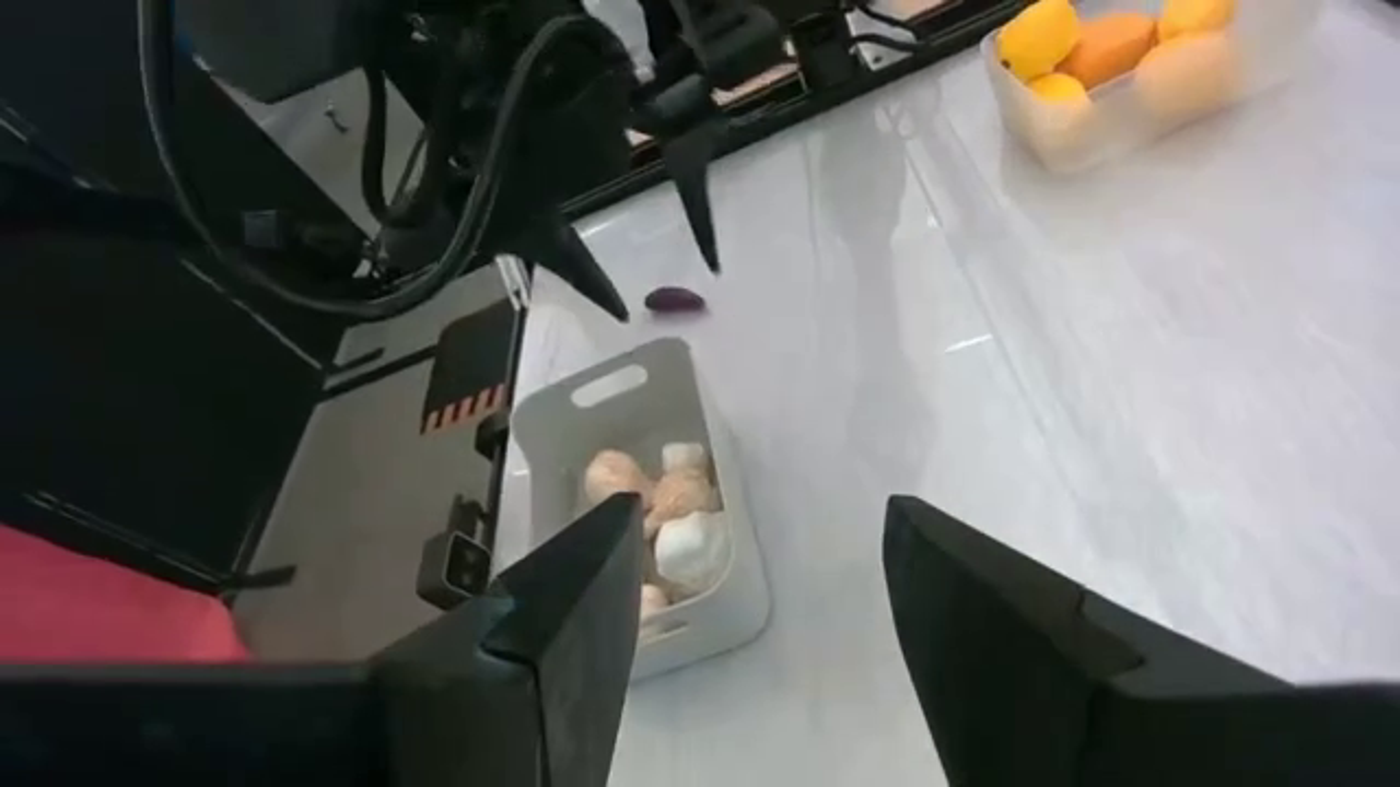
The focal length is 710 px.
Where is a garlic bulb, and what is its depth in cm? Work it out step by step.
Pixel: (615, 473)
Opposite edges: (584, 476), (650, 481)
Apparent size = sqrt((650 - 584)^2 + (481 - 476)^2) = 66 px
True size: about 4.5 cm
Distance = focal length * true size / apparent size = 710 * 4.5 / 66 = 48.4 cm
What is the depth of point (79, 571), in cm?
175.3
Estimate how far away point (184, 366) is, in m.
2.175
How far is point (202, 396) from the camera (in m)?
2.194
